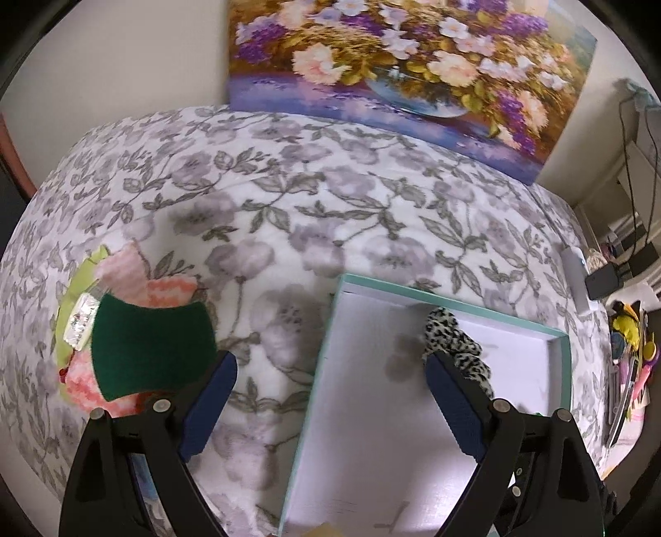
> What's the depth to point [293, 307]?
8.5 inches
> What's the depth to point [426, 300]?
8.2 inches
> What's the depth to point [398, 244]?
10.1 inches
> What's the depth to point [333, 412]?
7.1 inches
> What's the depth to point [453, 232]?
10.8 inches
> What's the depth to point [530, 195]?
13.8 inches
